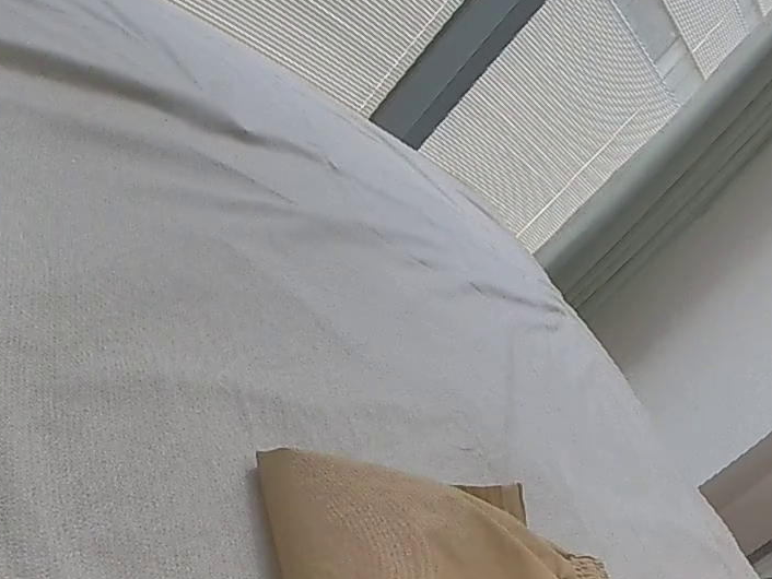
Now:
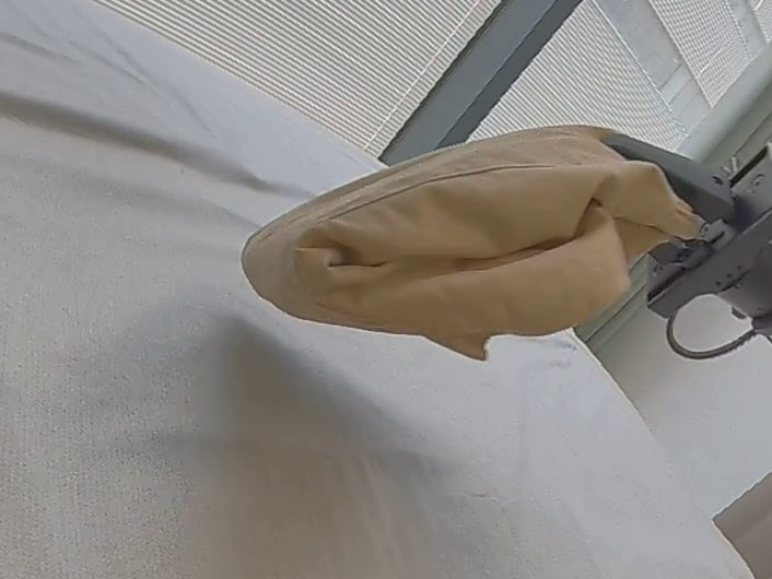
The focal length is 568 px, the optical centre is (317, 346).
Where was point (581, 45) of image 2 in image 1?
[575, 13]
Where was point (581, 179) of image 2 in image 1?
moved
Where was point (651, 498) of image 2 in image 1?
[637, 462]
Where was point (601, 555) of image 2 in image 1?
[588, 514]
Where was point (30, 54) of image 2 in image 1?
[12, 1]
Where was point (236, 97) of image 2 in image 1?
[225, 52]
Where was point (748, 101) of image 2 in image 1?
[744, 71]
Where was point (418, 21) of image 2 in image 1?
out of view
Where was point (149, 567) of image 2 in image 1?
[122, 509]
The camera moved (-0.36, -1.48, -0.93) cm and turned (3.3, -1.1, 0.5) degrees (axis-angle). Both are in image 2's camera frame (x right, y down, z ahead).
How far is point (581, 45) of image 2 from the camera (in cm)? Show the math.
Match in image 1: (575, 13)
Lens distortion: too large to triangulate
Depth ≈ 130.2 cm
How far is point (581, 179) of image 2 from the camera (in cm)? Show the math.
Match in image 1: it moved, so can't triangulate
Depth ≈ 22.6 cm
